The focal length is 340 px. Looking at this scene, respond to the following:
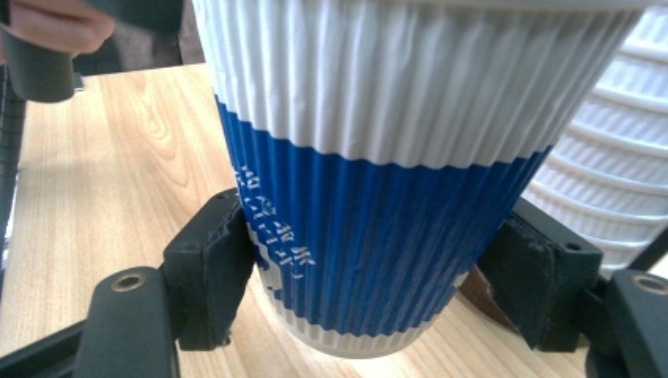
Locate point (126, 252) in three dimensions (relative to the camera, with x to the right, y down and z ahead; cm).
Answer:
(-12.0, 3.7, 19.7)

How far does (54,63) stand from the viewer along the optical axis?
0.153 m

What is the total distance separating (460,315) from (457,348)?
0.063 ft

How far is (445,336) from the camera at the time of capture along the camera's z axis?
0.552ft

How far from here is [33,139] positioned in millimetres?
286

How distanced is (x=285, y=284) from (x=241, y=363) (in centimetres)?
10.3

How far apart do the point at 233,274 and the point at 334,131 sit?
45 millimetres

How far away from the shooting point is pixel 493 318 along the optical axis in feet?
0.579

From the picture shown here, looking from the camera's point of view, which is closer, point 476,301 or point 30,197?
point 476,301

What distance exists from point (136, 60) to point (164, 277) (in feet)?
3.834

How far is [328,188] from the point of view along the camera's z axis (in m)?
0.052

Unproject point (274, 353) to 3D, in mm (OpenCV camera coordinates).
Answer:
(-27, 76, 156)

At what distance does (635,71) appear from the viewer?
11.2cm

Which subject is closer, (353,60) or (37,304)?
(353,60)

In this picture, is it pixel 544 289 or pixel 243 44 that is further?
pixel 544 289

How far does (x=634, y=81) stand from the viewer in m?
0.113

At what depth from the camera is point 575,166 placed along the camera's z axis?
134mm

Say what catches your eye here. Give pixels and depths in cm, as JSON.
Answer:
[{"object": "blue-and-white ribbed paper cup", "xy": [378, 158], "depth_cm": 4.7}]
